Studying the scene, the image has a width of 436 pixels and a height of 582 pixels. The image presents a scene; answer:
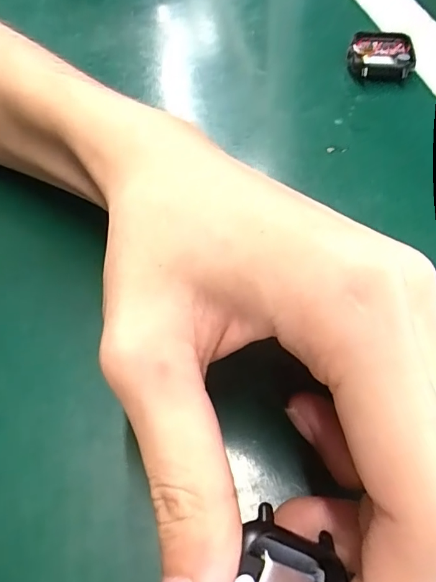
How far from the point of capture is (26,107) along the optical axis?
0.17m

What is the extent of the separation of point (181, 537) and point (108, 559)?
0.04m

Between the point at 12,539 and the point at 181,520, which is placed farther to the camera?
the point at 12,539

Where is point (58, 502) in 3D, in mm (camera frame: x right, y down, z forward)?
(-49, 65, 133)

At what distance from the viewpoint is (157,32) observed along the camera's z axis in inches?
12.34

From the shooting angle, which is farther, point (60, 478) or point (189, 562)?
point (60, 478)

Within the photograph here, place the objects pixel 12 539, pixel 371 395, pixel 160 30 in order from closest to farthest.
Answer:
pixel 371 395 → pixel 12 539 → pixel 160 30

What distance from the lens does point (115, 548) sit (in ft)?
0.41

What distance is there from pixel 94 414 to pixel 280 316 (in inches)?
3.46

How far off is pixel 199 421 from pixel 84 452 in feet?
0.20

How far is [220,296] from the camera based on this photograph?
0.10 metres

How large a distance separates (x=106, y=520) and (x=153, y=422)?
0.05m

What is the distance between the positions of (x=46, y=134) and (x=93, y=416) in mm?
107

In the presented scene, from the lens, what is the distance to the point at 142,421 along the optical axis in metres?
0.10

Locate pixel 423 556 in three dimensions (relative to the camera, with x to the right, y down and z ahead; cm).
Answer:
(3.9, 5.0, 8.2)

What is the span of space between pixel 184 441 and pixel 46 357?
8.6cm

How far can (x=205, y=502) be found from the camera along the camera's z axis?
0.310 ft

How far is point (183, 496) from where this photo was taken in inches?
3.77

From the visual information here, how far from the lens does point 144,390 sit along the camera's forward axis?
10.3 cm

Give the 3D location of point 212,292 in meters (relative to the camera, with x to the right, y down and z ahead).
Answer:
(-0.001, 0.000, 0.106)

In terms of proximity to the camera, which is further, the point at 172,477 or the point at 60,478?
the point at 60,478

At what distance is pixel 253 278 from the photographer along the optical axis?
0.10m

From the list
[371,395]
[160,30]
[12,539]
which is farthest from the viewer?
[160,30]
